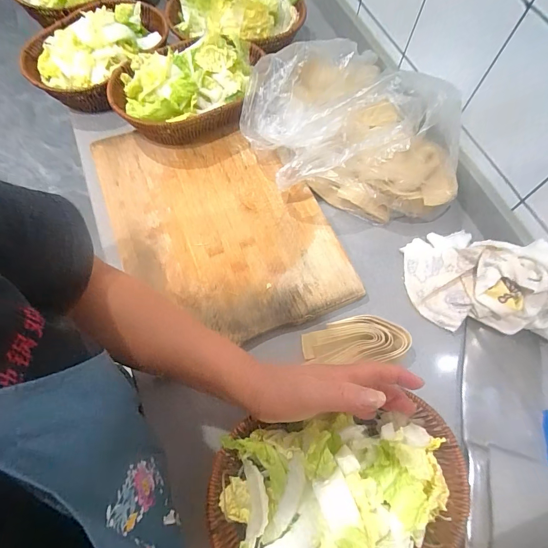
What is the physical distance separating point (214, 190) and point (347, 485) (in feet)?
1.345

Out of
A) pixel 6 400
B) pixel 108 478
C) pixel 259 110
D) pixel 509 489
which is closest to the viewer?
pixel 6 400

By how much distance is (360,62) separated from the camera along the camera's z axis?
1.763 ft

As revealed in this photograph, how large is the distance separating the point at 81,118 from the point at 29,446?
1.861 feet

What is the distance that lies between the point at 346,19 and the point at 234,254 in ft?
1.710

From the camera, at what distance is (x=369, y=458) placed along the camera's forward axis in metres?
0.327

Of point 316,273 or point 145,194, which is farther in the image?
point 145,194

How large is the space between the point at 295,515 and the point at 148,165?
494 millimetres

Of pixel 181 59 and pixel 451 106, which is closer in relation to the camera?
pixel 451 106

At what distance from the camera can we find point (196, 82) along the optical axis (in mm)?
503

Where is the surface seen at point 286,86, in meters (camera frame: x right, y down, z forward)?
(0.017, -0.257, 0.479)

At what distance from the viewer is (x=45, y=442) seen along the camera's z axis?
0.598 ft

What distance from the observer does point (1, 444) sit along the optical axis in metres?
0.163

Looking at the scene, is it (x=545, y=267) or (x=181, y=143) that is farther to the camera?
(x=181, y=143)

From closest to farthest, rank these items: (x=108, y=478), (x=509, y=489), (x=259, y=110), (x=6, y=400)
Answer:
1. (x=6, y=400)
2. (x=108, y=478)
3. (x=509, y=489)
4. (x=259, y=110)

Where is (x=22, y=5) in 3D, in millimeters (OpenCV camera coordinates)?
(-440, -471, 615)

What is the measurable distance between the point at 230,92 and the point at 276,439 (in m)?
0.464

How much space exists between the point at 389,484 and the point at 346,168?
0.373 metres

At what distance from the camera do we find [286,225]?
49.2 cm

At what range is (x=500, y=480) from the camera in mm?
385

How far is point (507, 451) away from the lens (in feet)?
1.296

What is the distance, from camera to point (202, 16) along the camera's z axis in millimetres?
627

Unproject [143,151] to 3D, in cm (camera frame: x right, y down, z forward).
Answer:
(-20.3, -19.0, 54.5)
